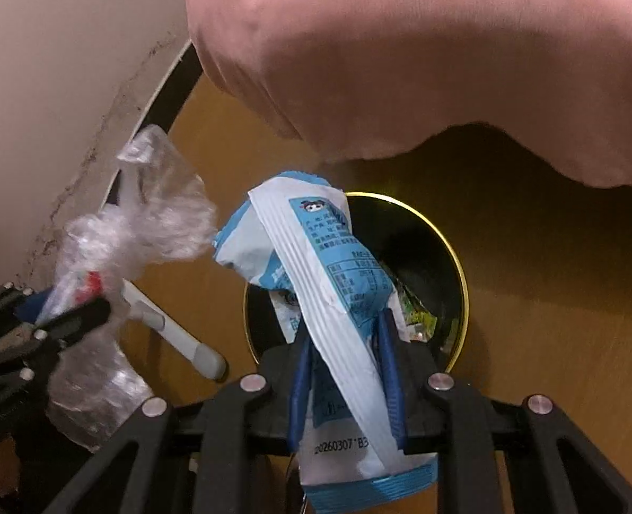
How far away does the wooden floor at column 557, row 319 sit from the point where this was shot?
I'd estimate 0.409m.
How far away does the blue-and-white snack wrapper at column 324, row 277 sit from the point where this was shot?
I'd estimate 0.102m.
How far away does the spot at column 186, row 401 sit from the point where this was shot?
I'd estimate 0.680m.
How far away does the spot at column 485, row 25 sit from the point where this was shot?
I'd estimate 0.147m.
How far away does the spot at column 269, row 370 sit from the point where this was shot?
I'd estimate 0.084m.
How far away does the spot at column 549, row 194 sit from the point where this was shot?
I'd estimate 0.438m.
